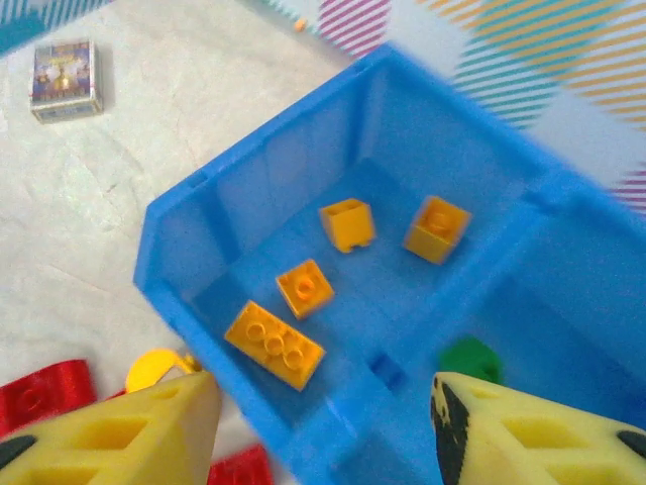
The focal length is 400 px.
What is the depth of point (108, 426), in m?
0.071
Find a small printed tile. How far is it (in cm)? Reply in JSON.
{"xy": [63, 79], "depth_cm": 38.5}
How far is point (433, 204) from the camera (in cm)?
30.7
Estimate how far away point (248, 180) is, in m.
0.262
